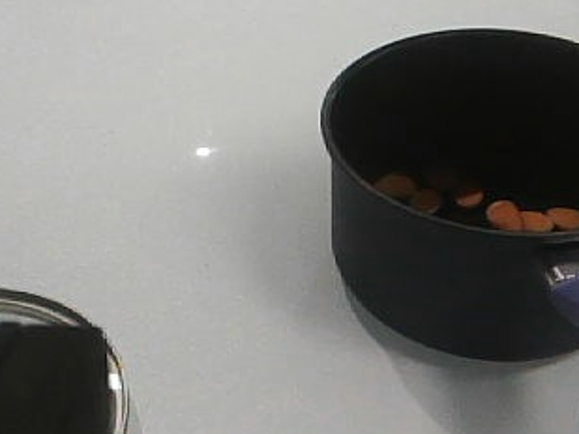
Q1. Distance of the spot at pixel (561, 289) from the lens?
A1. 34.9 cm

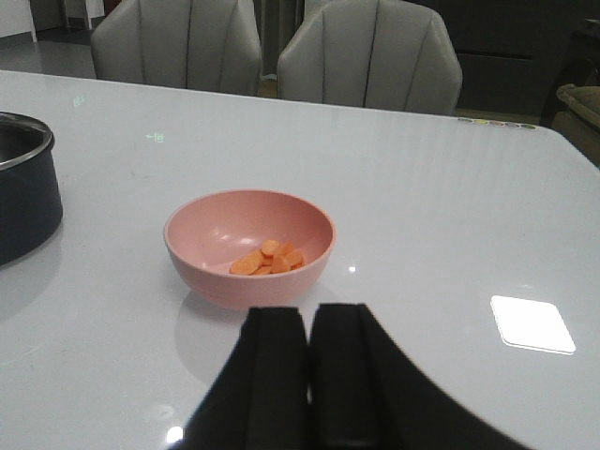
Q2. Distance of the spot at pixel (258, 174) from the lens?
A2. 58.9 cm

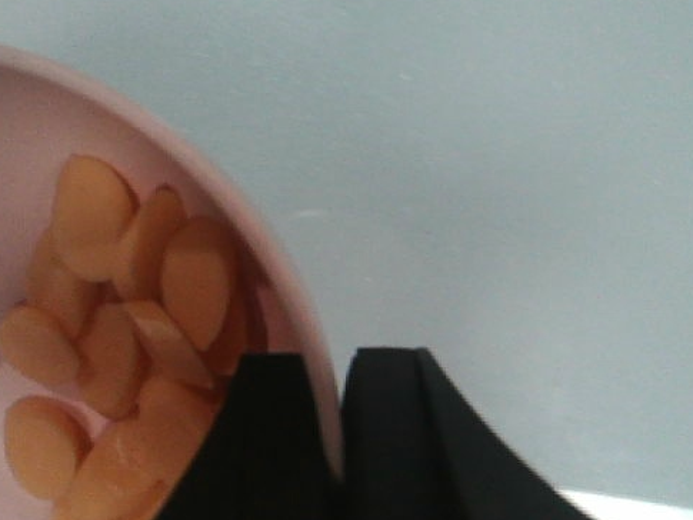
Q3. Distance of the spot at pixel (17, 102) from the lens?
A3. 13.6 cm

